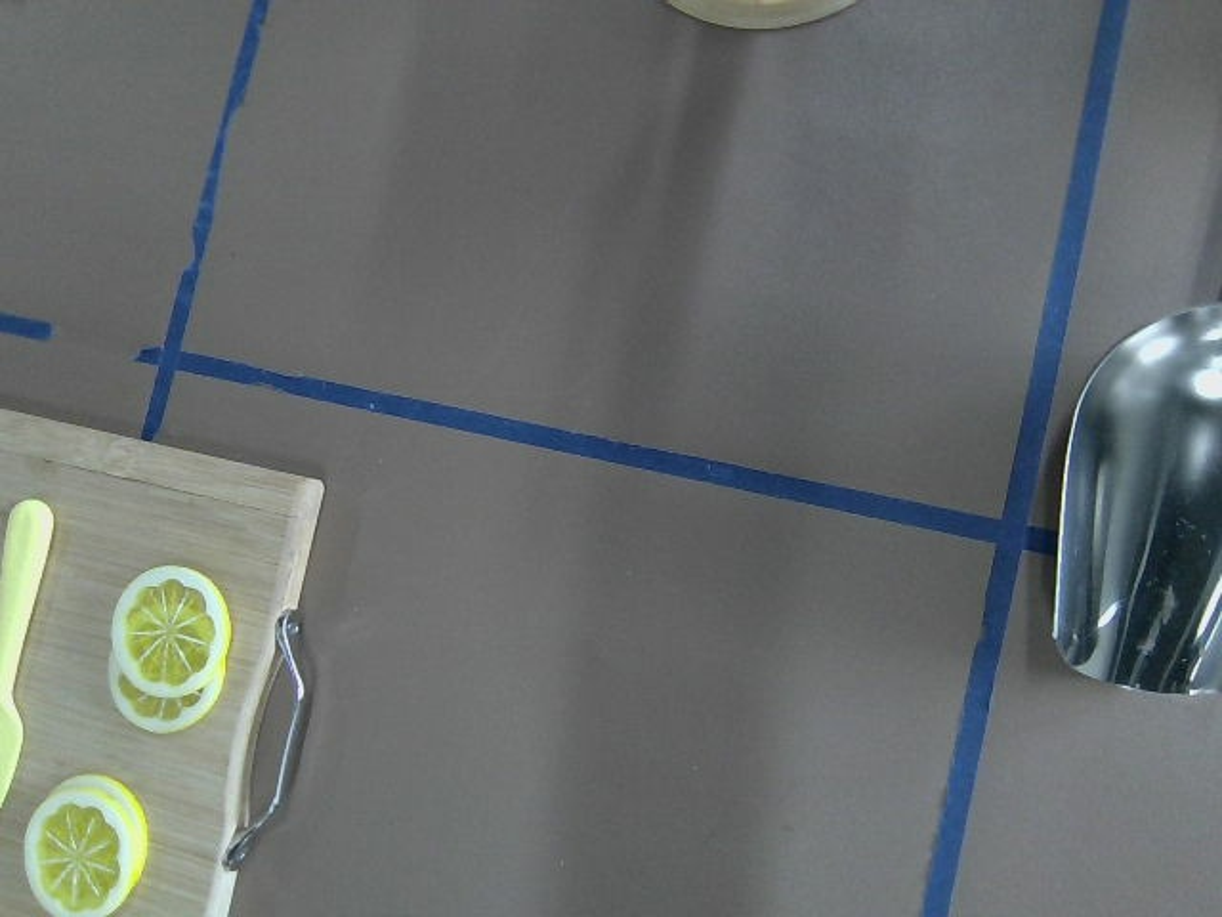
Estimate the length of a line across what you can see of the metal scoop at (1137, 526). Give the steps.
Physical size ≈ 13.7 cm
Opposite edges: (1137, 333), (1137, 688)
Apparent size = 688 − 333 = 355 px
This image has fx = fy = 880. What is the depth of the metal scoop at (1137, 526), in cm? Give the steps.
Distance from the camera = focal length × physical size / apparent size = 880 × 13.7 / 355 = 34.0 cm
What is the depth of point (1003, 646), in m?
0.359
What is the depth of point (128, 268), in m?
0.452
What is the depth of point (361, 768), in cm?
40.4
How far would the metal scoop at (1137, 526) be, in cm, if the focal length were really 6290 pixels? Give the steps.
Distance from the camera = focal length × physical size / apparent size = 6290 × 13.7 / 355 = 242.7 cm
